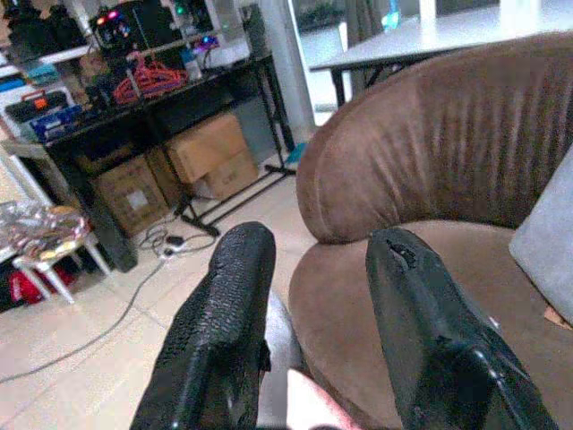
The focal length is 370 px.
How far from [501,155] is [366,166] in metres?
0.283

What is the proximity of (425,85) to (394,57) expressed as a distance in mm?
226

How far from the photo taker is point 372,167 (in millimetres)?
870

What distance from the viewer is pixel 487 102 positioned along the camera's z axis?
77.7 cm

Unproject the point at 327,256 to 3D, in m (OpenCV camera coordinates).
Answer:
(0.082, 0.102, 0.880)

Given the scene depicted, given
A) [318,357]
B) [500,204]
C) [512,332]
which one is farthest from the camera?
[500,204]

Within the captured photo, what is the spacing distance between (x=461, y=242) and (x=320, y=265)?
1.031 feet

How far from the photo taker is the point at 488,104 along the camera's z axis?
0.776 meters

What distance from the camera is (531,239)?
24.35 inches

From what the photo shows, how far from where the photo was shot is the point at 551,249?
22.35 inches

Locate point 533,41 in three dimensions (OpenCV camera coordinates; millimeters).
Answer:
(495, -357, 757)

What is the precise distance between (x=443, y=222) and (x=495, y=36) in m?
0.484

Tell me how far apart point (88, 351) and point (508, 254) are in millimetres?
1453

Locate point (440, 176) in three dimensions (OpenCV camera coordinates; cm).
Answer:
(34.6, -8.7, 85.9)

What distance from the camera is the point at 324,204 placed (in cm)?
86.6

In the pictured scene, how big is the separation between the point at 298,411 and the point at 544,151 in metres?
0.681

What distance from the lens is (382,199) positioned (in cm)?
89.3

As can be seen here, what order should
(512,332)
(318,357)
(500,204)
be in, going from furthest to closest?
(500,204) > (318,357) > (512,332)

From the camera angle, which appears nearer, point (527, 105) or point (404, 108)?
point (527, 105)

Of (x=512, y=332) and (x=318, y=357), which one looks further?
(x=318, y=357)

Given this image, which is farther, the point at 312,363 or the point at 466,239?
the point at 466,239

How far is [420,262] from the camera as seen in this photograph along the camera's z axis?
0.249 feet

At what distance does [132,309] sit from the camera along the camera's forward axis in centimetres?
153.0
